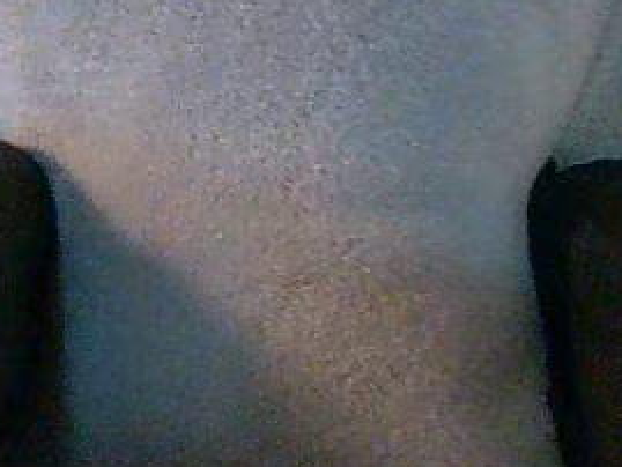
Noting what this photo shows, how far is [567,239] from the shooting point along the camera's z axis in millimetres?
87

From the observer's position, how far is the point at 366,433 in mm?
86

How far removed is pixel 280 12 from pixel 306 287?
2.4 cm

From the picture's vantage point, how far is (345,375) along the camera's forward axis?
0.279 ft

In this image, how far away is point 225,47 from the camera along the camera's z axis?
7.9 centimetres

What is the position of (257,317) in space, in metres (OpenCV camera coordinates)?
(-0.005, 0.007, 0.085)

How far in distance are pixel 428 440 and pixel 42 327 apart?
3.7 cm

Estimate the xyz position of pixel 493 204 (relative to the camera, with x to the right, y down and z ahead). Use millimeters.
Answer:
(16, -3, 85)

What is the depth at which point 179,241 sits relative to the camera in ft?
0.28

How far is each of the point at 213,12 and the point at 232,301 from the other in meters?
0.03

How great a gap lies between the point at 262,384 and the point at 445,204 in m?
0.02

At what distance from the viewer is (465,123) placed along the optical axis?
8.1 cm

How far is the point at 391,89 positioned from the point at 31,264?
0.04m

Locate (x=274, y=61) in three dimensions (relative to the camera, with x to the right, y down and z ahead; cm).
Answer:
(-0.3, -1.4, 7.8)

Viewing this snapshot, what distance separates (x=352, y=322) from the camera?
0.08 meters

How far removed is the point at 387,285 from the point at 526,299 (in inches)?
0.54

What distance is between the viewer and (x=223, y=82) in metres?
0.08

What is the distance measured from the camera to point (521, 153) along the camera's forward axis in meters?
0.09
